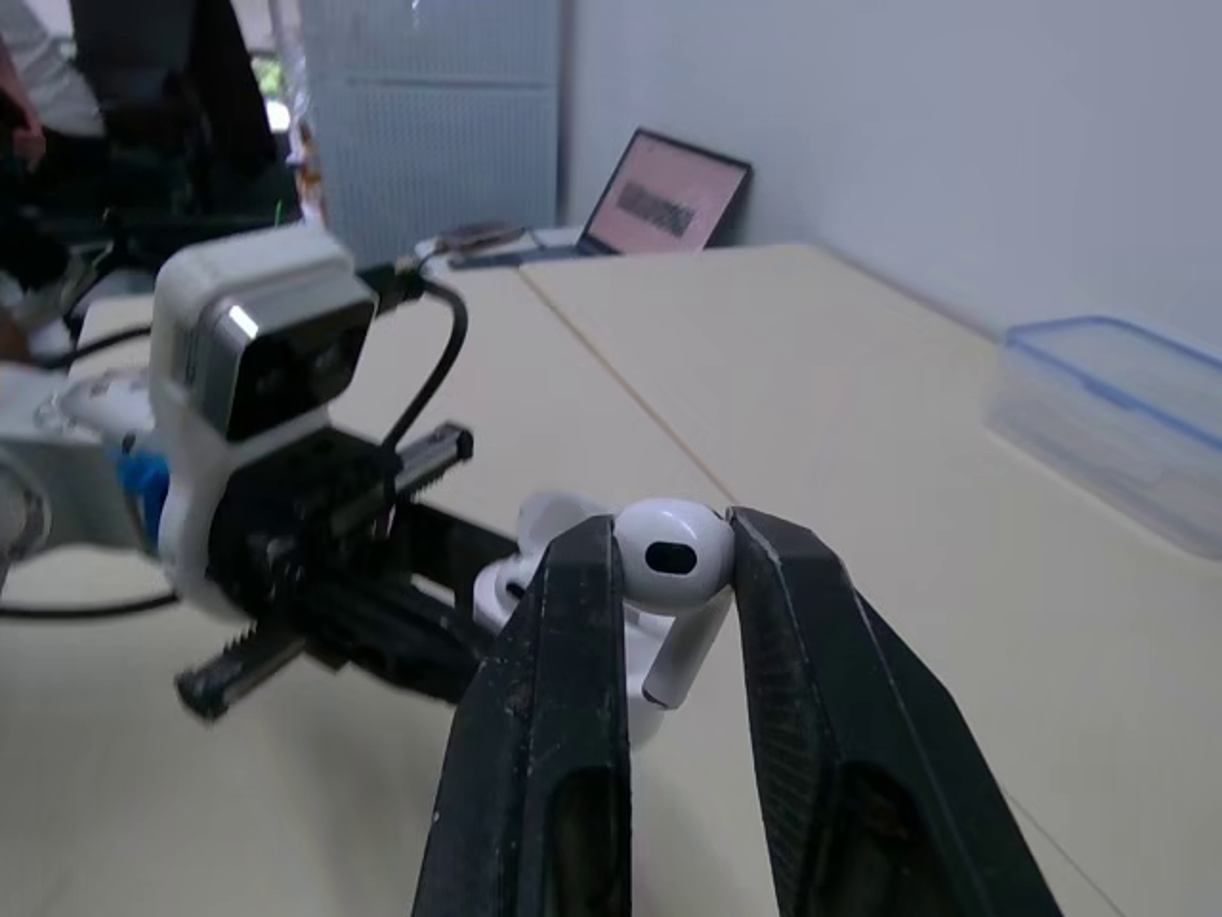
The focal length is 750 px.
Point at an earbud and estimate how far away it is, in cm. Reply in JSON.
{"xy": [676, 545], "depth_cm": 9.6}
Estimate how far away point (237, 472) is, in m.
0.19
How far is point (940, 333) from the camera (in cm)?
72.0
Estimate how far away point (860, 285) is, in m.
0.81
